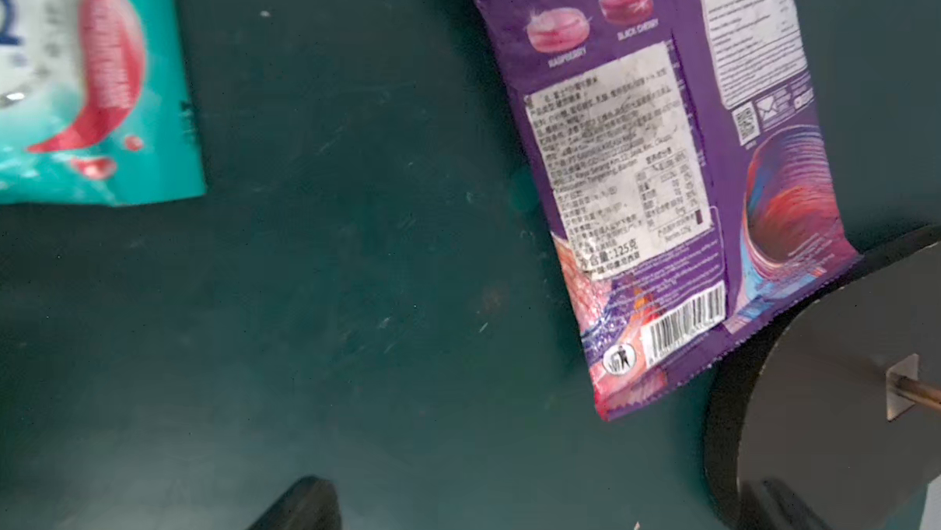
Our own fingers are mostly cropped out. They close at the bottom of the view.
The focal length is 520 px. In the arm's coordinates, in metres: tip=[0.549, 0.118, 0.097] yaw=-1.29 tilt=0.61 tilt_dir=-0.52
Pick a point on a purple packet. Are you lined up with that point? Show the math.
Purple packet: at (655, 122)
Going straight down, the gripper lands at: (415, 369)
Error right in the picture ~ 0.075 m
Error up in the picture ~ 0.075 m
Picture right, in the arm's axes = (cos(yaw), sin(yaw)) = (cos(-1.29), sin(-1.29)) = (0.277, -0.961)
Picture up, in the arm's axes = (-sin(yaw), cos(yaw)) = (0.961, 0.277)
Move = error right * picture right + error up * picture up = 0.075 * (0.277, -0.961) + 0.075 * (0.961, 0.277) = (0.093, -0.051) m
Goal = tip + move = (0.549, 0.118) + (0.093, -0.051) = (0.642, 0.067) m
Length of the move = sqrt(0.093**2 + (-0.051)**2) = 0.106 m
Lined up (within 0.02 m)? 0.106 >= 0.02, so no
